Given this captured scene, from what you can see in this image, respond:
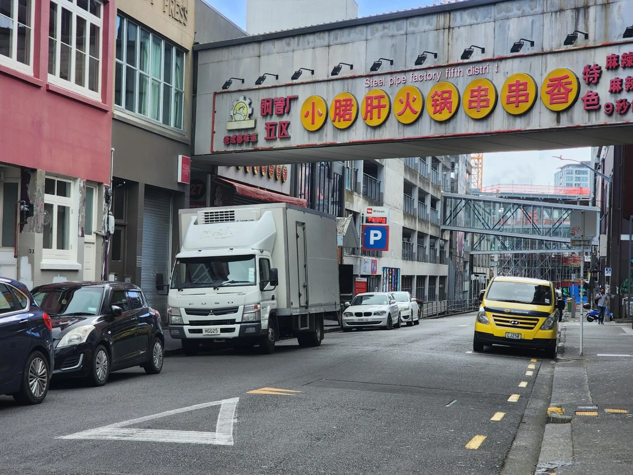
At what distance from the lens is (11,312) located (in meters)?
9.50

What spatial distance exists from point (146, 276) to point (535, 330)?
11.9 meters

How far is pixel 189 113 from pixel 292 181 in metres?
10.9

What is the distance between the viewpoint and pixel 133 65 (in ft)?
76.4

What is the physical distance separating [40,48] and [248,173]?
12.5m

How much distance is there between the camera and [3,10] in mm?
17844

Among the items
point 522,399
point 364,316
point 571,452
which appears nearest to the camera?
point 571,452

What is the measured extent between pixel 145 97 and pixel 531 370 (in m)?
13.8

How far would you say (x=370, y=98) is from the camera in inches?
874

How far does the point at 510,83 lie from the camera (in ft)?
66.3

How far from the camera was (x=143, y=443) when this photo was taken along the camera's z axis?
7.25 meters

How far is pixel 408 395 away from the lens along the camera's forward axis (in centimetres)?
1125

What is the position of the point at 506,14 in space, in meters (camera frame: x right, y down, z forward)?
(4.85, -5.68, 20.72)

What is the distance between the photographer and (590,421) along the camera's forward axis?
9.05 metres

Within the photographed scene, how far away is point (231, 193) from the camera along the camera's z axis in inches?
1147

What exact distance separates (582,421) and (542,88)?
12400 millimetres

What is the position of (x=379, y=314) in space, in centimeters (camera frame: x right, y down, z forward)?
(253, 309, 3253)

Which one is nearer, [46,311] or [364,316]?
[46,311]

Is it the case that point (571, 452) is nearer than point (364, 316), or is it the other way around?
point (571, 452)

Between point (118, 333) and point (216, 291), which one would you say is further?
point (216, 291)

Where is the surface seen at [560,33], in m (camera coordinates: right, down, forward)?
(5.97, -4.98, 19.86)

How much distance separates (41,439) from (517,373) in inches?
398

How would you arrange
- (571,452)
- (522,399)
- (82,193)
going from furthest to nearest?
(82,193) > (522,399) > (571,452)
